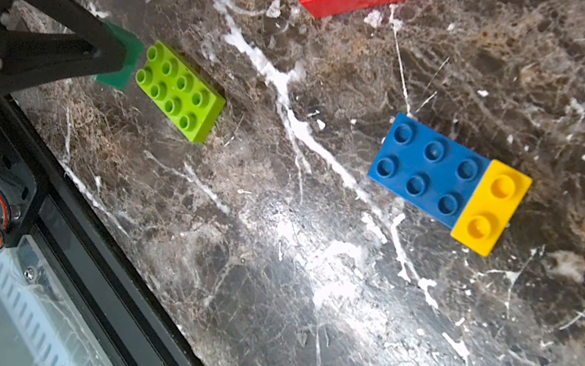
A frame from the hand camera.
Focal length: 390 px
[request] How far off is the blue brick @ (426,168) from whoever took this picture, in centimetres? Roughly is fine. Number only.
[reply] 17
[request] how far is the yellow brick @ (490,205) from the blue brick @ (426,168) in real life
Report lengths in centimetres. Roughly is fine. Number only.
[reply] 4
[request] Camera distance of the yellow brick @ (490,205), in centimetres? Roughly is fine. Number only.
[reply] 14
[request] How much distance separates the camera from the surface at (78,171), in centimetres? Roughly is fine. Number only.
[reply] 33
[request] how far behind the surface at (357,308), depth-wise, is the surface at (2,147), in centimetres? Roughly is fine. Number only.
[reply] 15
